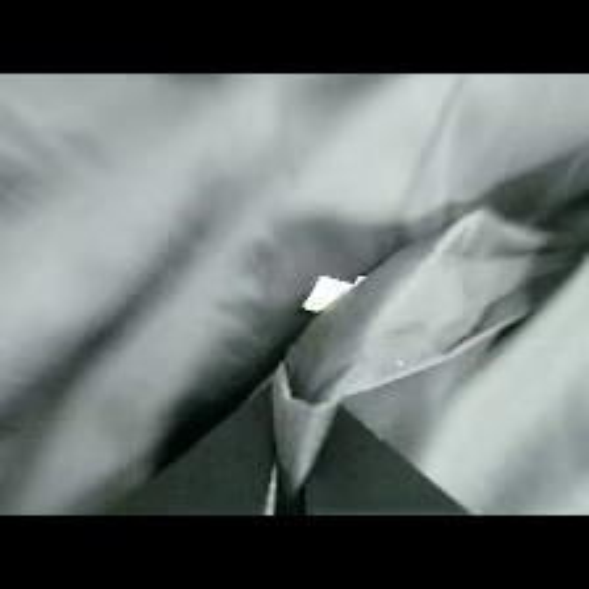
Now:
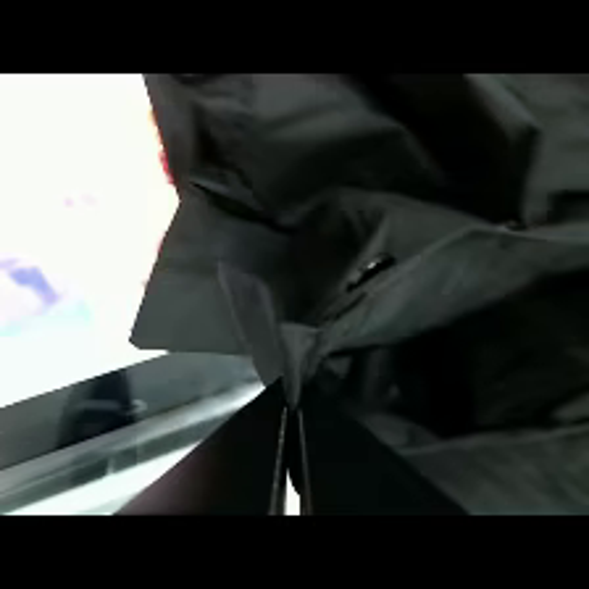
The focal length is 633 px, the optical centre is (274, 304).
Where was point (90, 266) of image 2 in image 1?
out of view
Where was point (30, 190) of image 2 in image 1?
out of view
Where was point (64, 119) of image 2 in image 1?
out of view
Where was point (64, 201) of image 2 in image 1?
out of view
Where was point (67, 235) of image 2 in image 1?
out of view
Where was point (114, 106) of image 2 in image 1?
out of view
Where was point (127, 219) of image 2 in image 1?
out of view
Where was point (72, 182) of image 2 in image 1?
out of view
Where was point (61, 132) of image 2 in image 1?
out of view
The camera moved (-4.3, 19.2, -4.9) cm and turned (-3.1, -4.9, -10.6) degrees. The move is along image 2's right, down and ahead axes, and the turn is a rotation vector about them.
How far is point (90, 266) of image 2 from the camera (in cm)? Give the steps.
Same point in image 1: out of view, so can't triangulate
Depth by eye ≈ 32.0 cm
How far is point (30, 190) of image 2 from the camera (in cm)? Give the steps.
Same point in image 1: out of view, so can't triangulate
Depth by eye ≈ 30.5 cm
